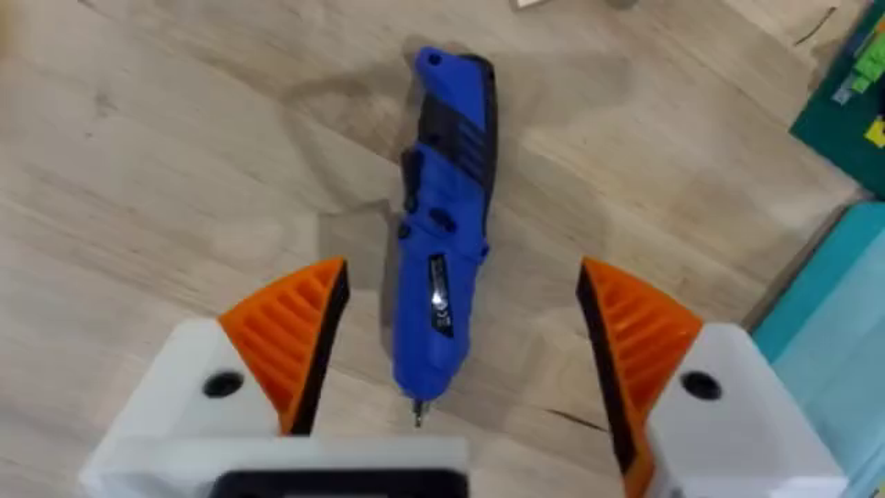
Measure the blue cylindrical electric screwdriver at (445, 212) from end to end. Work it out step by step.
Actual span ~ 19.7 cm
Endpoints: (433, 400), (456, 55)
Span in pixels = sqrt((456 - 433)**2 + (400 - 55)**2) = 346 px
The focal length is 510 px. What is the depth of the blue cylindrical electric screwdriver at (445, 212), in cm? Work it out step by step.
Depth = focal length * actual span / span in pixels = 510 * 19.7 / 346 = 29.0 cm
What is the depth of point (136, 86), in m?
0.271
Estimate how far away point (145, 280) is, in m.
0.298
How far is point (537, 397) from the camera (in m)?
0.365
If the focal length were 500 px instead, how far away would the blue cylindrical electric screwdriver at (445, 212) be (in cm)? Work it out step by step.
Depth = focal length * actual span / span in pixels = 500 * 19.7 / 346 = 28.5 cm
